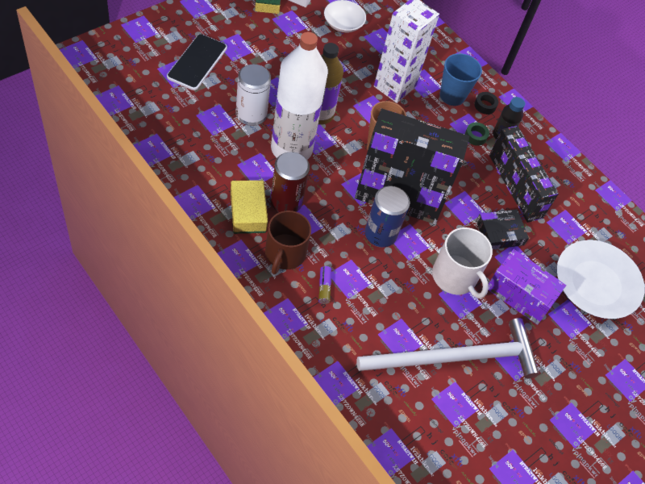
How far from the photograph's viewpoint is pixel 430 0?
10.789 feet

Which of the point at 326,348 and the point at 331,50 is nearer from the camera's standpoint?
the point at 326,348

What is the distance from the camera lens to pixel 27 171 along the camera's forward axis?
2.632 meters

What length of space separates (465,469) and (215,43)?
1.051 metres

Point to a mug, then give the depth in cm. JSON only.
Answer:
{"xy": [466, 254], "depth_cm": 164.9}

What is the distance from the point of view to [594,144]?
2997 millimetres

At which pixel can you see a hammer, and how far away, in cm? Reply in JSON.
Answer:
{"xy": [461, 354], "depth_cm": 152.6}

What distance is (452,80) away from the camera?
71.02 inches

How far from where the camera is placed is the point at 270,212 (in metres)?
1.665

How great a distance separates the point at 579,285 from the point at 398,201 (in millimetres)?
409

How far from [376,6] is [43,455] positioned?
140.9 centimetres

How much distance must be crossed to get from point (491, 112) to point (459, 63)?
0.131 m

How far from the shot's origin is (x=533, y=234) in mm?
1719

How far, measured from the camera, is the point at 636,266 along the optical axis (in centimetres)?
168.2

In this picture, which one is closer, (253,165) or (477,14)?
(253,165)

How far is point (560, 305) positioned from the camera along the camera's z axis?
1.637 m

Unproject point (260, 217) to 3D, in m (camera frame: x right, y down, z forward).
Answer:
(-0.119, -0.047, 1.607)

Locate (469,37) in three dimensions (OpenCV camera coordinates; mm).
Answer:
(559, -776, 3206)
